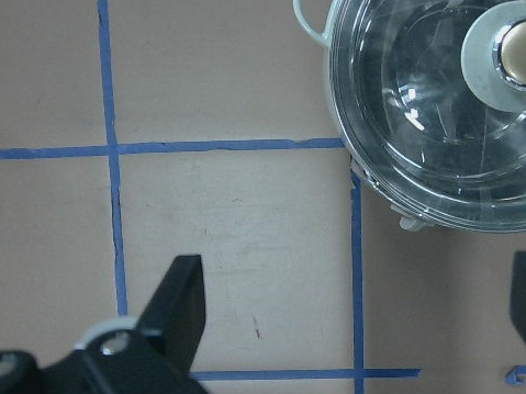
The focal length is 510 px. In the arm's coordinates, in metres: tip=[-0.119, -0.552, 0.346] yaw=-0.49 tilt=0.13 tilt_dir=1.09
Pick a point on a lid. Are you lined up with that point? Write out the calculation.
Lid: at (497, 46)
Spot straight below the gripper: (340, 157)
Gap right in the image ≈ 0.090 m
Gap up in the image ≈ 0.083 m
Image right, in the arm's axes = (cos(yaw), sin(yaw)) = (cos(-0.49), sin(-0.49)) = (0.882, -0.471)
Image up, in the arm's axes = (-sin(yaw), cos(yaw)) = (0.471, 0.882)
Move = gap right × image right + gap up × image up = 0.090 × (0.882, -0.471) + 0.083 × (0.471, 0.882) = (0.118, 0.031) m
Goal = tip + move = (-0.119, -0.552) + (0.118, 0.031) = (-0.001, -0.521) m
Length of the move = √(0.118² + 0.031²) = 0.122 m
Lined up (within 0.02 m)? 0.122 ≥ 0.02, so no
